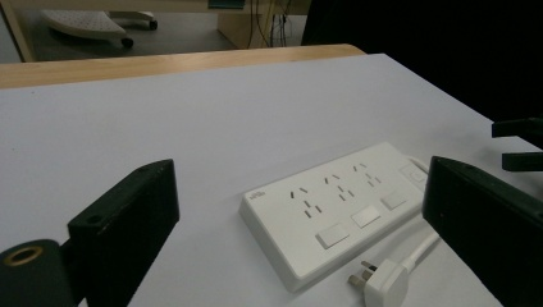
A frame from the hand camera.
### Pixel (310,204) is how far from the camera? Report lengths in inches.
Roughly 9.9 inches

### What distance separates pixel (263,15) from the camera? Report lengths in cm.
Roughly 160.5 centimetres

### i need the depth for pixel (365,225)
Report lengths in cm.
Roughly 24.8 centimetres

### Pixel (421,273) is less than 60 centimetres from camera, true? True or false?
True

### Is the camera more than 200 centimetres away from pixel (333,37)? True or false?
False

